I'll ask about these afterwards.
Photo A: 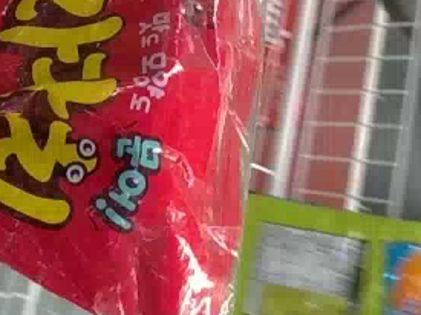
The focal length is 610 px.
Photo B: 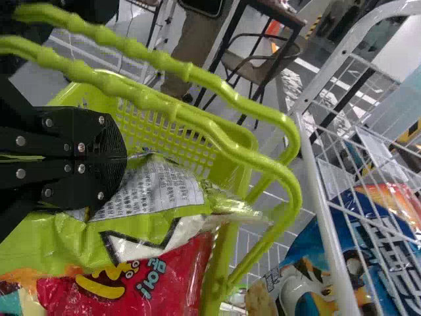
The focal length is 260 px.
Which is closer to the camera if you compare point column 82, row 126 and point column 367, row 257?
point column 82, row 126
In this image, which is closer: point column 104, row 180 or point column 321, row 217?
point column 104, row 180
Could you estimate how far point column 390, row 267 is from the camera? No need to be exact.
~12 inches
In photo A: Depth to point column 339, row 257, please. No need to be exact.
~14 inches
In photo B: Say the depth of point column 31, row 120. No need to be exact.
~4 inches
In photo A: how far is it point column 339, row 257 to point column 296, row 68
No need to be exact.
~8 inches
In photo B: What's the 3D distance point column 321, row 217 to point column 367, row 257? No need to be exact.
~6 inches
